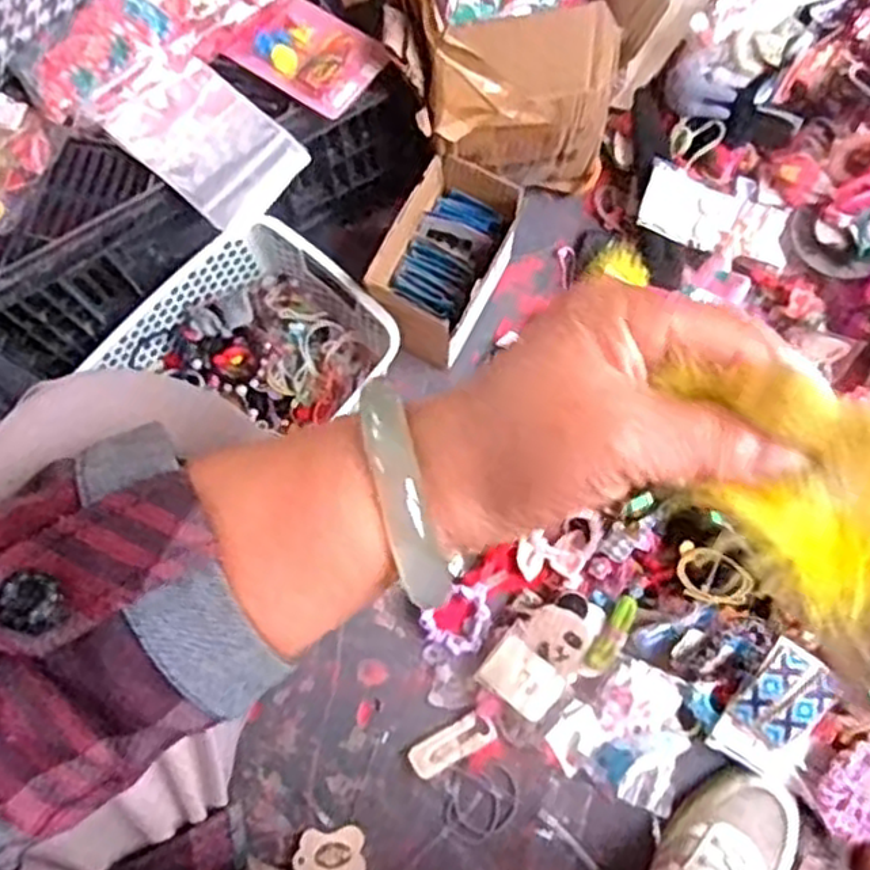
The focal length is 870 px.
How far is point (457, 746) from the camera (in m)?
0.736
